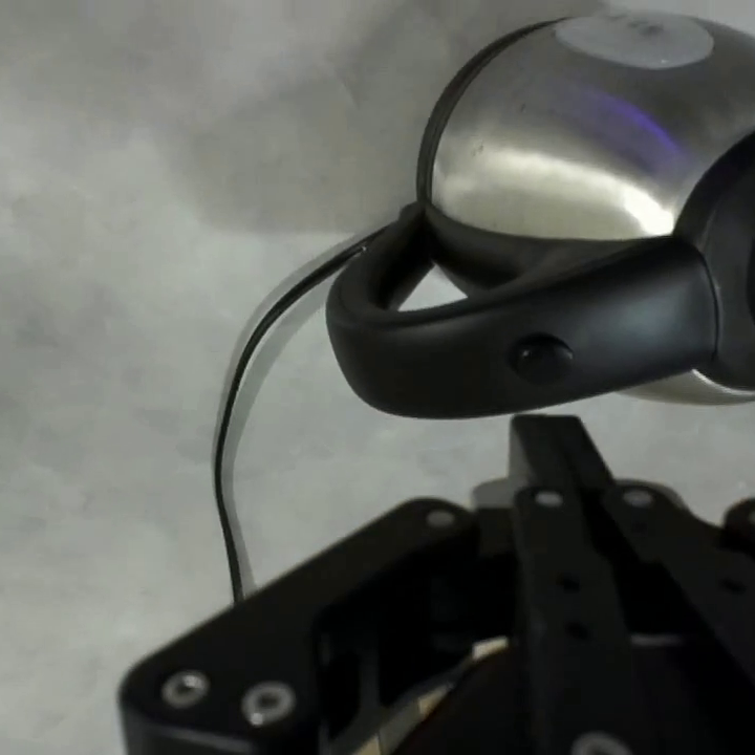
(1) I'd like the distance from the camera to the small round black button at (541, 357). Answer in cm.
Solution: 22.0 cm
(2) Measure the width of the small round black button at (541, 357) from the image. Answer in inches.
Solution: 0.6 in
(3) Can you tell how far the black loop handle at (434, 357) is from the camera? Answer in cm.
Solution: 22.3 cm
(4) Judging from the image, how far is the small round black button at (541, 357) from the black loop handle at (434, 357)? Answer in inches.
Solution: 1.2 in
